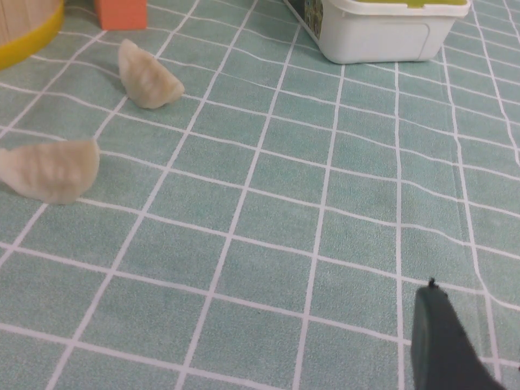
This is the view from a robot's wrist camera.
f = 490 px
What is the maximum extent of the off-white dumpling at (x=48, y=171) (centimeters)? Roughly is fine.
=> 5 cm
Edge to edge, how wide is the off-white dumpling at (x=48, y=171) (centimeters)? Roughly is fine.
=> 3 cm
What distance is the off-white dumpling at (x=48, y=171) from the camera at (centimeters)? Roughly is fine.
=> 26 cm
